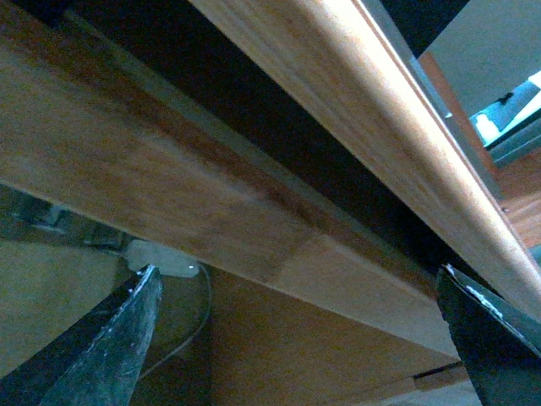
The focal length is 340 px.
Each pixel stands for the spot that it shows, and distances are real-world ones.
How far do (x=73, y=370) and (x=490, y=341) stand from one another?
90 mm

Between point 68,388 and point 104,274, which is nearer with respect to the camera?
point 68,388

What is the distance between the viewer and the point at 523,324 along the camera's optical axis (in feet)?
0.240

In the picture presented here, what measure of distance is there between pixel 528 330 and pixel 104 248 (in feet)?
2.852

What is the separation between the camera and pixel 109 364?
0.245ft

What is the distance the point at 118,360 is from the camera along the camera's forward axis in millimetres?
78

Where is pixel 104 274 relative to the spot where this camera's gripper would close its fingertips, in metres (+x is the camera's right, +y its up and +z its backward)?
(-0.397, -0.134, -0.683)

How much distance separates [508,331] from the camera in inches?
2.84

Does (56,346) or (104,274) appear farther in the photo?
(104,274)

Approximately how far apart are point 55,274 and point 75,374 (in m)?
0.794

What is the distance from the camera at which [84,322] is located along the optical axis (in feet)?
0.243

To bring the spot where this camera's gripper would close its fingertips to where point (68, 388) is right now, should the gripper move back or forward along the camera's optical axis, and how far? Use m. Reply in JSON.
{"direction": "back", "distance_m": 0.040}

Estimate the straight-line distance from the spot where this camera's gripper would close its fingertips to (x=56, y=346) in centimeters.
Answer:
6.3

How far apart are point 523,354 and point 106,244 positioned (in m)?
0.871

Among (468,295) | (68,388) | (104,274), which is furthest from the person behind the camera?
(104,274)

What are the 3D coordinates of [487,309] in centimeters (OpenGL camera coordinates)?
(5.1, -2.4, -7.8)

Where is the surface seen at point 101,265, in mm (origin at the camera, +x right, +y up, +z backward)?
(-398, -134, -789)

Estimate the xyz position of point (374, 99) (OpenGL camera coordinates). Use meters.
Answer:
(0.026, 0.027, -0.083)

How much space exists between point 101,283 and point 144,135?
796 mm

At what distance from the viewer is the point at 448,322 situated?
0.311 ft

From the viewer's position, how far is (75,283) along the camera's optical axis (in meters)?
0.740

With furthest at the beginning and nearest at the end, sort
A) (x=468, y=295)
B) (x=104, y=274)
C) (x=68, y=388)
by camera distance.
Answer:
(x=104, y=274)
(x=468, y=295)
(x=68, y=388)

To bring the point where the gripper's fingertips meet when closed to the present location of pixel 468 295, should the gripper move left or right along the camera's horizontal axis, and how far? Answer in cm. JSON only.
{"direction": "right", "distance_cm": 4.1}

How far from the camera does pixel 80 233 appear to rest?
2.594 feet

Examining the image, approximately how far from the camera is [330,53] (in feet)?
0.243
